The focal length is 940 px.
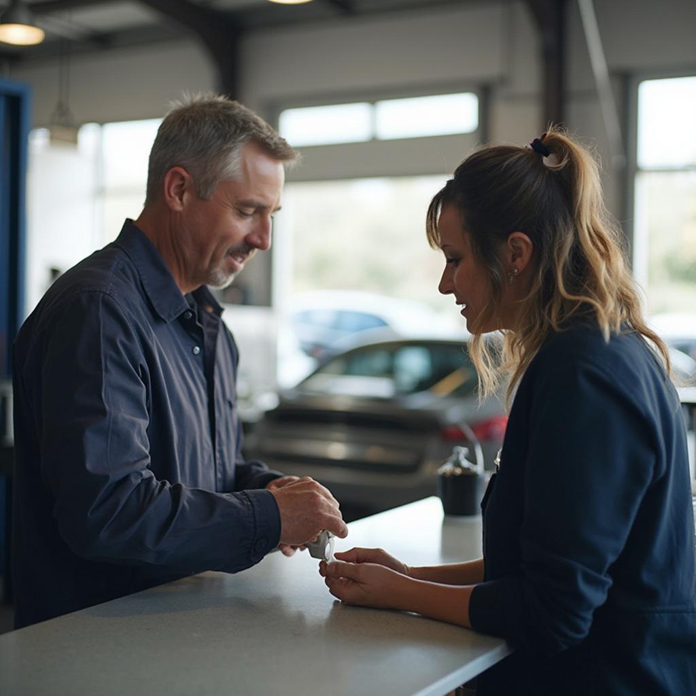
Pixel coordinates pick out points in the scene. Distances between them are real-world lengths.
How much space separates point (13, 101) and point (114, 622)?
3.50 meters

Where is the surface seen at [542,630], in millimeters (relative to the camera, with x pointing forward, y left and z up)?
(1259, -261, -378)

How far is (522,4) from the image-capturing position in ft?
25.1

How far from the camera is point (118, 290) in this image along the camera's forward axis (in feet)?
5.30

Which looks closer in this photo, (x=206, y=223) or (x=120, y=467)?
(x=120, y=467)

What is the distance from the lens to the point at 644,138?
7602 mm

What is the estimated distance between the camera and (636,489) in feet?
4.04

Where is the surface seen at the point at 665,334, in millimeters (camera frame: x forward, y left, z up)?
(7242, -2450, 107)

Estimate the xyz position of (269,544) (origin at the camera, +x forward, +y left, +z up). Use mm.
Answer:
(1511, 126, -315)

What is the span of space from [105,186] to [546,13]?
515 centimetres

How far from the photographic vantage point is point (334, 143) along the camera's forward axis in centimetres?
865

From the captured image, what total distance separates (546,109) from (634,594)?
6.62 meters

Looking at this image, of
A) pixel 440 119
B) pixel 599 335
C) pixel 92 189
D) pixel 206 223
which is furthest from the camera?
pixel 440 119

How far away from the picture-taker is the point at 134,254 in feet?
5.78

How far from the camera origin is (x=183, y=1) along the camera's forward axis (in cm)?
827

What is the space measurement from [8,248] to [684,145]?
537 centimetres

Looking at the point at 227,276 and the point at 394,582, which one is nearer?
the point at 394,582

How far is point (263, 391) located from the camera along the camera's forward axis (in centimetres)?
655

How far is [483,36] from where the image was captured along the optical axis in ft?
25.7

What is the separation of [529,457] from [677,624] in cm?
32

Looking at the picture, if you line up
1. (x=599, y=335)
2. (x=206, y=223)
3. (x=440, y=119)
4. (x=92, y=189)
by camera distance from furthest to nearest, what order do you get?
(x=440, y=119), (x=92, y=189), (x=206, y=223), (x=599, y=335)

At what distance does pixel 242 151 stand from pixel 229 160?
0.11 feet
